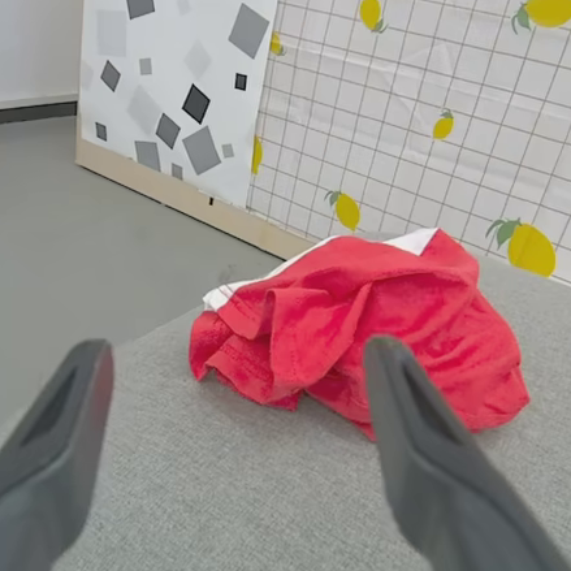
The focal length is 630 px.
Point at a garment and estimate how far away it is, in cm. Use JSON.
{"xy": [286, 325], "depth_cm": 32.0}
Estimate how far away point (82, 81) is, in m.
1.559
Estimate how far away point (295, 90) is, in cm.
119.8
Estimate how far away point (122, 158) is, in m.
1.564
